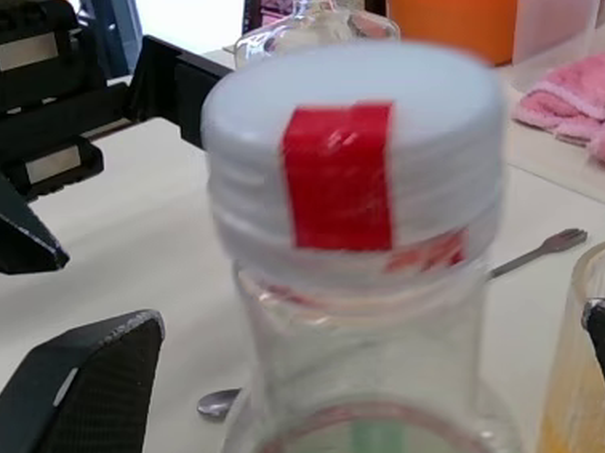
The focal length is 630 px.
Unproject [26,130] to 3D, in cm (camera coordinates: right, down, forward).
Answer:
(-8.3, -2.9, 19.3)

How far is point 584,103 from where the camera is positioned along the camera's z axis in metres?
0.478

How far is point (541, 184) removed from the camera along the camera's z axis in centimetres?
42.8

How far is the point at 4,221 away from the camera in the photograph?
0.132 metres

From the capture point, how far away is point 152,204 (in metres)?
0.445

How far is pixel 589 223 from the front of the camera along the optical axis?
0.383 metres

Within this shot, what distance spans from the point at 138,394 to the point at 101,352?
1.4cm

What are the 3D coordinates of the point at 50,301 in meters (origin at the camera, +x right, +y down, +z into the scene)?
(-0.144, 0.043, 0.359)

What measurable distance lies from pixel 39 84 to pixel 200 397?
0.512 feet

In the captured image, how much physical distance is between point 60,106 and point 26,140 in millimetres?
14

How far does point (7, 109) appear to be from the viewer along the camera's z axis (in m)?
0.187

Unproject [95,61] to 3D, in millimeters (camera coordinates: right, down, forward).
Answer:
(-65, -51, 203)

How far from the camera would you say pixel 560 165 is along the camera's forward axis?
1.460 feet

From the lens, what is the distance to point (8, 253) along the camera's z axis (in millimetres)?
135

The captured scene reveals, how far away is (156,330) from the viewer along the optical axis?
0.309 ft
